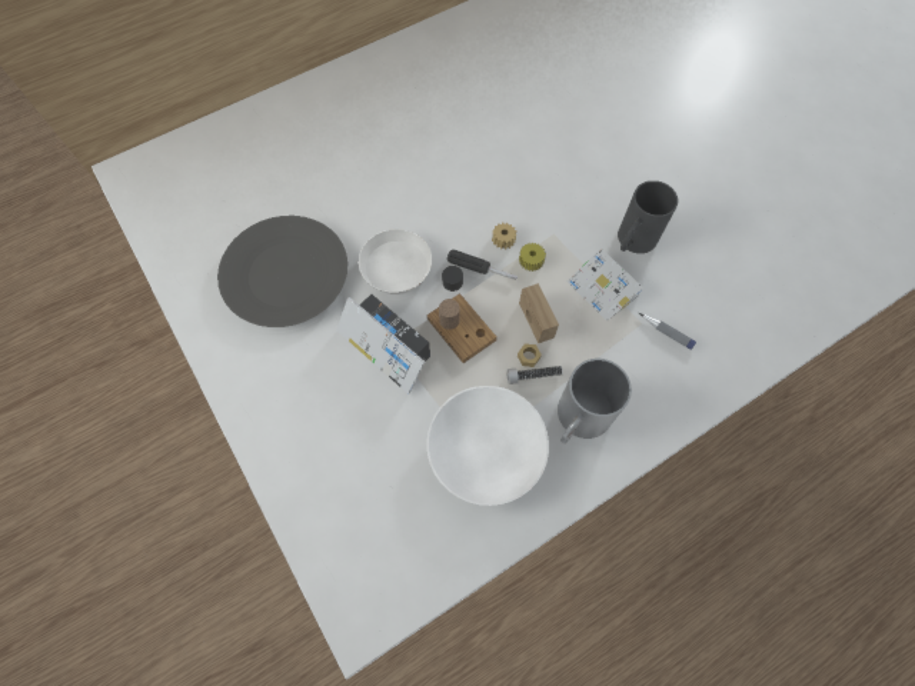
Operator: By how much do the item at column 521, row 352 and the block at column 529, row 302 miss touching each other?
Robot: 1 centimeter
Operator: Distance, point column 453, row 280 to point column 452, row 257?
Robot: 5 centimeters
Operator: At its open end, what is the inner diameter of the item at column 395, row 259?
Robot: 12 centimeters
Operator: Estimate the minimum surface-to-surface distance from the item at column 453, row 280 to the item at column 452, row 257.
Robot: 1 centimeter
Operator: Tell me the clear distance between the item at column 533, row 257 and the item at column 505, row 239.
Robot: 2 centimeters
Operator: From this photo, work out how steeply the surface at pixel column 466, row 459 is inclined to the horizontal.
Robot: 2 degrees
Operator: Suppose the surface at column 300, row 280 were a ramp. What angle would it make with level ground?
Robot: 0 degrees
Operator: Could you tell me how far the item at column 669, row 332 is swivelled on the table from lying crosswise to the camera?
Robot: 36 degrees
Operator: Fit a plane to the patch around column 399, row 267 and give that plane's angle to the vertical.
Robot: 90 degrees
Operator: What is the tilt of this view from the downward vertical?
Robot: 24 degrees
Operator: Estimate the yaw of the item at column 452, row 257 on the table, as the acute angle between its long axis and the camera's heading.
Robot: 69 degrees
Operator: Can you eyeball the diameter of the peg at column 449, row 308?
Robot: 3 centimeters
